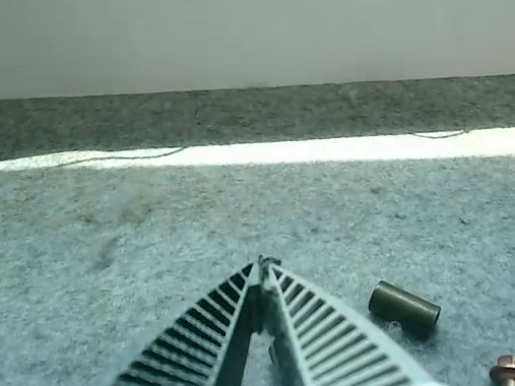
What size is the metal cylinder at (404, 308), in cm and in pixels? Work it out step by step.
Actual span: about 3.5 cm
Edge pixels: (371, 294), (435, 323)
Span in the image = sqrt((435 - 371)^2 + (323 - 294)^2) = 70 px
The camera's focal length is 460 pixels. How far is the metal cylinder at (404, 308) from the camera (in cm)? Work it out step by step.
Depth = focal length * actual span / span in the image = 460 * 3.5 / 70 = 23.0 cm
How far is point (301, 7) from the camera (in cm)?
42.0
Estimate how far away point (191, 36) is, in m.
0.425
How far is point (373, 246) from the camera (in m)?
0.291
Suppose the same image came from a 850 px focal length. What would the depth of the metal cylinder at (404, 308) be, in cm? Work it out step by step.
Depth = focal length * actual span / span in the image = 850 * 3.5 / 70 = 42.5 cm
